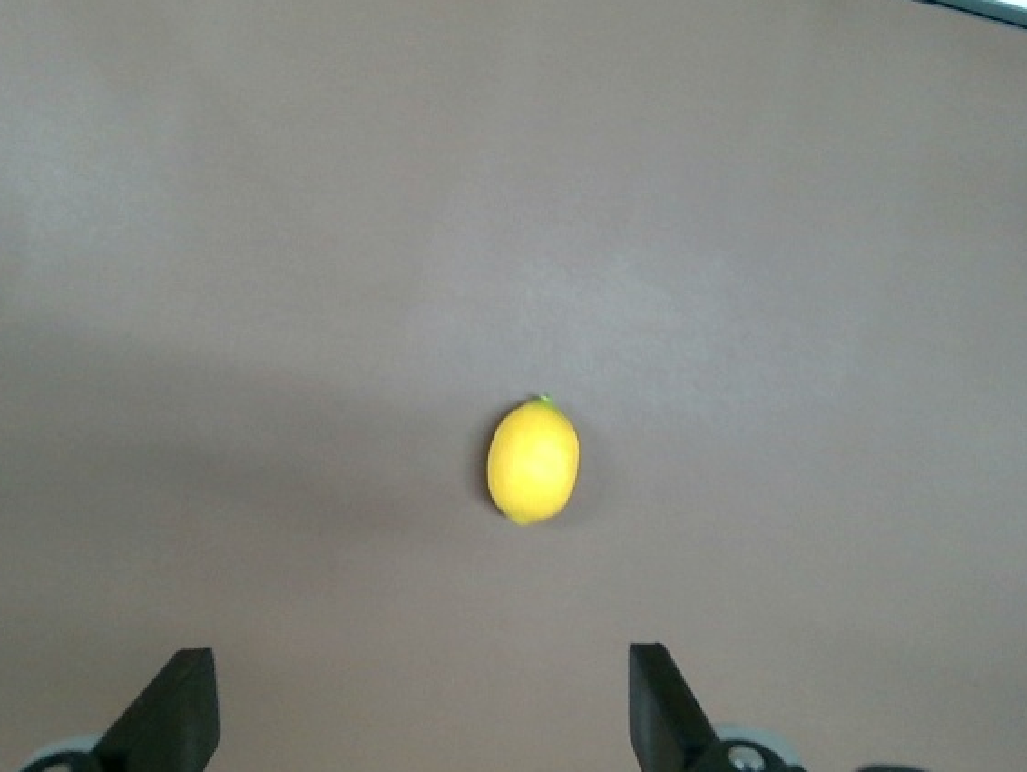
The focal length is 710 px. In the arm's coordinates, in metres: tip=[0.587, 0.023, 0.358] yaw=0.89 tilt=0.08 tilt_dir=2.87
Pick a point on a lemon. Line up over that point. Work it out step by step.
Lemon: pixel (532, 460)
Going straight down, the gripper lands at: (467, 459)
Gap right in the picture ≈ 0.044 m
Gap up in the picture ≈ 0.006 m
Picture right, in the arm's axes = (cos(yaw), sin(yaw)) = (cos(0.89), sin(0.89)) = (0.629, 0.777)
Picture up, in the arm's axes = (-sin(yaw), cos(yaw)) = (-0.777, 0.629)
Move = gap right × picture right + gap up × picture up = 0.044 × (0.629, 0.777) + 0.006 × (-0.777, 0.629) = (0.023, 0.038) m
Goal = tip + move = (0.587, 0.023) + (0.023, 0.038) = (0.610, 0.061) m
Length of the move = √(0.023² + 0.038²) = 0.044 m
Already lined up (within 0.02 m)? 0.044 ≥ 0.02, so no
